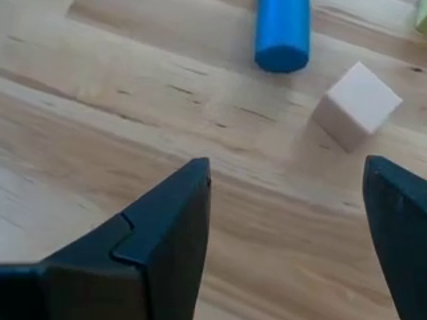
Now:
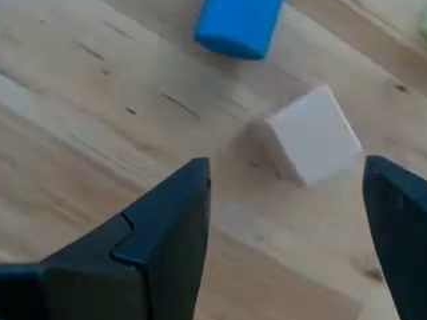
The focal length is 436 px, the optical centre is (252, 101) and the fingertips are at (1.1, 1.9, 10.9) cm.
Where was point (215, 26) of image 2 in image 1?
[268, 41]
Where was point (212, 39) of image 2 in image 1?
[268, 52]
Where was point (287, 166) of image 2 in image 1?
[351, 125]
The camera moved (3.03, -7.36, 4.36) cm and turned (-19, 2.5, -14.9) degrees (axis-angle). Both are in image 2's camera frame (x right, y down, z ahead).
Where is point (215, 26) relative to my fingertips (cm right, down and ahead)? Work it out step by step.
Match in image 1: (268, 41)
Lens distortion: small
Corrected for the turn = (268, 41) rotated by (19, -2.5, 14.9) degrees = (286, -113)
Shift in y = -113 - 26 = -139 px
Pixels from centre = -113 - 101 = -214 px
Depth = (focal length × move down - pixels from centre × move ahead) / shift = (436 × (-7.36) - (-214) × 4.36) / (-139) = (-3208.96 - (-933.04)) / (-139) = -2275.92 / (-139) = 16.4 cm
Right of the camera = (x - centre x) × depth / focal length = (215 - 252) × 16.4 / 436 = -1.4 cm
Down from the camera = (y - centre y) × depth / focal length = (26 - 101) × 16.4 / 436 = -2.8 cm
From the fingertips = (right, down, depth) - fingertips = (-1.4, -2.8, 16.4) - (1.1, 1.9, 10.9) = (-2.5, -4.7, 5.5) cm
Would the fingertips close on that exact spot? no
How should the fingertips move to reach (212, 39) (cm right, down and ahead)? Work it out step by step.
Match in image 1: (268, 52)
Lens distortion: small
Corrected for the turn = (268, 52) rotated by (19, -2.5, 14.9) degrees = (283, -100)
Shift in y = -100 - 39 = -139 px
Pixels from centre = -100 - 101 = -201 px
Depth = (focal length × move down - pixels from centre × move ahead) / shift = (436 × (-7.36) - (-201) × 4.36) / (-139) = (-3208.96 - (-876.36)) / (-139) = -2332.6 / (-139) = 16.8 cm
Right of the camera = (x - centre x) × depth / focal length = (212 - 252) × 16.8 / 436 = -1.5 cm
Down from the camera = (y - centre y) × depth / focal length = (39 - 101) × 16.8 / 436 = -2.4 cm
From the fingertips = (right, down, depth) - fingertips = (-1.5, -2.4, 16.8) - (1.1, 1.9, 10.9) = (-2.6, -4.3, 5.9) cm
Would the fingertips close on that exact spot? no
